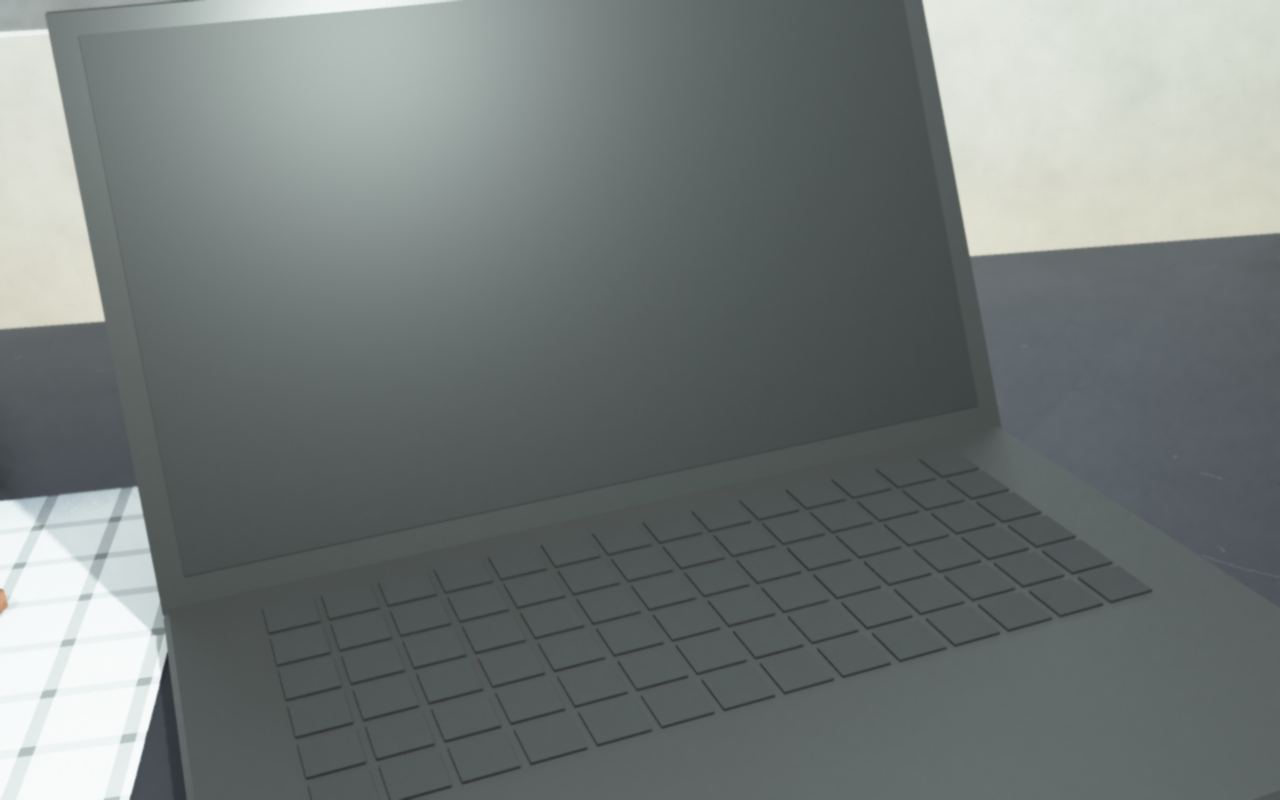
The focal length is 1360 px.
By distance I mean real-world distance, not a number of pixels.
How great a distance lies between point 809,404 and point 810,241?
0.206 ft

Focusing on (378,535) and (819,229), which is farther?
(819,229)

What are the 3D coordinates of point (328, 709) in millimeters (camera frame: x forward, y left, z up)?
(392, 89, -89)

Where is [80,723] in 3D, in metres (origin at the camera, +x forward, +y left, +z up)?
(0.412, 0.169, -0.098)

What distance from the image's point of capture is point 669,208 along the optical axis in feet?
1.667

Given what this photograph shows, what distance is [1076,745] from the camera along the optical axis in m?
0.366

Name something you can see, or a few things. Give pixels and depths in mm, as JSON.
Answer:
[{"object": "laptop", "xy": [608, 421], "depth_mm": 497}]

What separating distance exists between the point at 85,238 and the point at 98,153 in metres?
0.413

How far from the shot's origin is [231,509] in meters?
0.454

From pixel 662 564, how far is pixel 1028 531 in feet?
0.416

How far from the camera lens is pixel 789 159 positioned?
20.65 inches

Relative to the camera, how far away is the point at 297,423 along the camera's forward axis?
0.462 metres

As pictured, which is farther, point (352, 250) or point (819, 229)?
point (819, 229)

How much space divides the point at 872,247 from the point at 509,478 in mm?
170

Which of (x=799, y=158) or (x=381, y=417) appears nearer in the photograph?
(x=381, y=417)

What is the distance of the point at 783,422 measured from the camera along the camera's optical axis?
51.9cm

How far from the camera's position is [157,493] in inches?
17.62

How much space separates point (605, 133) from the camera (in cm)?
50.1
